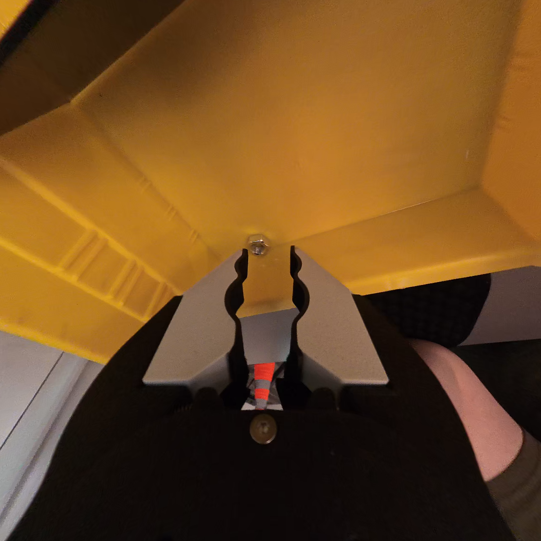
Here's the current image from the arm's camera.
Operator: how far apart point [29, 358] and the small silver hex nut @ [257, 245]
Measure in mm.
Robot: 2532 millimeters
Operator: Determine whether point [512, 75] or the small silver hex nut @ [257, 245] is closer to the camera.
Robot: point [512, 75]
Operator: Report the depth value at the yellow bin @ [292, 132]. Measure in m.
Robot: 0.118 meters
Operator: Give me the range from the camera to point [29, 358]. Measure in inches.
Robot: 69.1 inches
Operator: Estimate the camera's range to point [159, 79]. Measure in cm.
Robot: 10.5 centimeters
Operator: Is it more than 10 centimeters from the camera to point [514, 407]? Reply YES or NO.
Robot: YES
